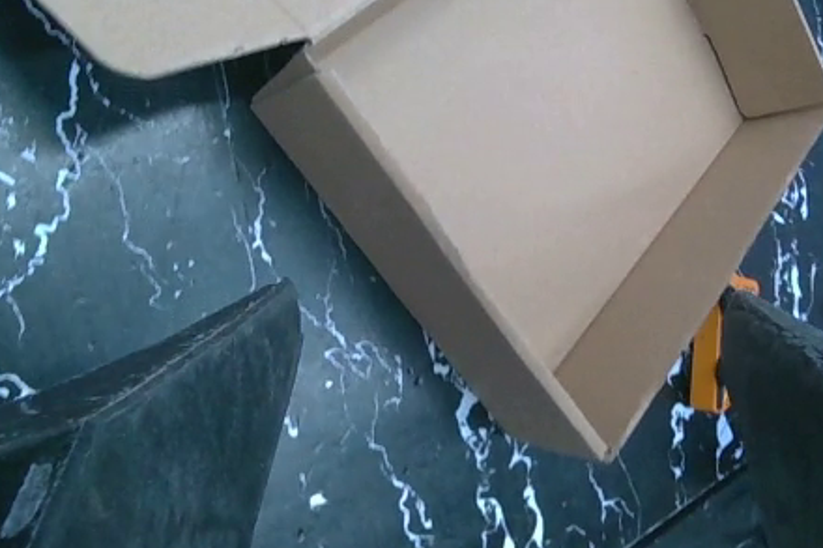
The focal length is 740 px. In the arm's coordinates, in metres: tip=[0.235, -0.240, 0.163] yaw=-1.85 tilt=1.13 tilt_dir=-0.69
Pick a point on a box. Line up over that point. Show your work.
Box: at (556, 92)
Going straight down, the gripper lands at: (247, 300)
Gap right in the image ≈ 0.146 m
Gap up in the image ≈ 0.102 m
Image right, in the arm's axes = (cos(yaw), sin(yaw)) = (cos(-1.85), sin(-1.85)) = (-0.276, -0.961)
Image up, in the arm's axes = (-sin(yaw), cos(yaw)) = (0.961, -0.276)
Move = gap right × image right + gap up × image up = 0.146 × (-0.276, -0.961) + 0.102 × (0.961, -0.276) = (0.058, -0.168) m
Goal = tip + move = (0.235, -0.240) + (0.058, -0.168) = (0.293, -0.408) m
Distance to move = √(0.058² + (-0.168)²) = 0.178 m
Lined up before the move (within 0.02 m)? 0.178 ≥ 0.02, so no
